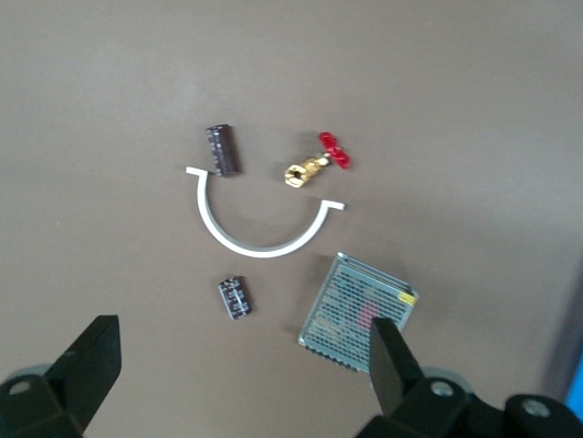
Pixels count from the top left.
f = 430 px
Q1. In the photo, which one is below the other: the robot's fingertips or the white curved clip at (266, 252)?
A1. The robot's fingertips

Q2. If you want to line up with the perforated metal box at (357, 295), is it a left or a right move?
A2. Right

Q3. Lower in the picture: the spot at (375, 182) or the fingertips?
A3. The fingertips

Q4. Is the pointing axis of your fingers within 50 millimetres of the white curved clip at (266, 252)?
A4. No

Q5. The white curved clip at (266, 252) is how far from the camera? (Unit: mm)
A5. 531 millimetres

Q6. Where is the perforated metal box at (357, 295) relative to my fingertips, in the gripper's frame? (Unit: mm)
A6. Right by 113 millimetres, down by 107 millimetres, forward by 338 millimetres

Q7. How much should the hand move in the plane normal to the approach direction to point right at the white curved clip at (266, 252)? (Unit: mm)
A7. Right by 3 millimetres, down by 60 millimetres

